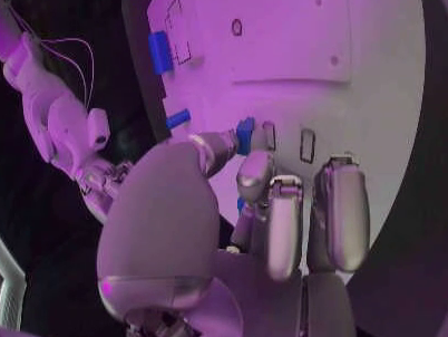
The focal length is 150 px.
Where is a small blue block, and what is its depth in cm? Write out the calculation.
Position in the image: (158, 47)
Edges: (155, 32), (164, 71)
Size in pixels = √((164 - 155)² + (71 - 32)²) = 40 px
Real size ≈ 5.6 cm
Distance = focal length × real size / size in pixels = 150 × 5.6 / 40 = 21.0 cm
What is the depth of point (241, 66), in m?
0.128
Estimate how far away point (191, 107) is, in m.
0.223
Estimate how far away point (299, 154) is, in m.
0.118
